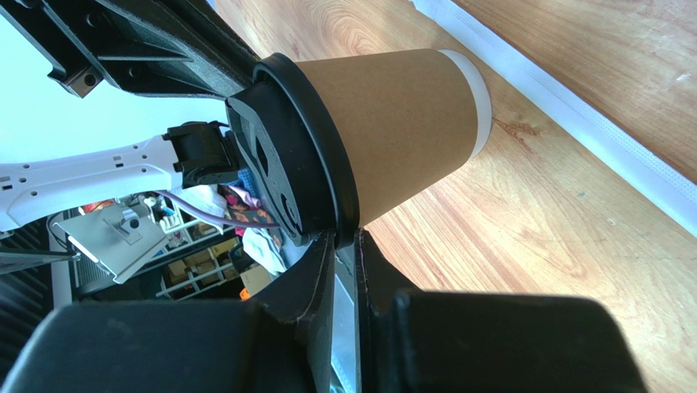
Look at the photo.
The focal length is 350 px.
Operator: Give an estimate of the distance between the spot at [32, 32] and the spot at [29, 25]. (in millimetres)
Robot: ~3 millimetres.
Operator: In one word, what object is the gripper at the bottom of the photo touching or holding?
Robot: Cup
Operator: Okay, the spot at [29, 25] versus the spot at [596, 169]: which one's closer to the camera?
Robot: The spot at [596, 169].
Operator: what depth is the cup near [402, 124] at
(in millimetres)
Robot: ~142 millimetres.
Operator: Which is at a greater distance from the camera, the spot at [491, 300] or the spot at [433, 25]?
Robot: The spot at [433, 25].
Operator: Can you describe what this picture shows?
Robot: A dark gripper is at the black lid of a brown paper cup above a wood-grain surface, with a white and black robot arm and a cluttered room behind.
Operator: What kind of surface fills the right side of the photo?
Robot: A light wood-grain tabletop
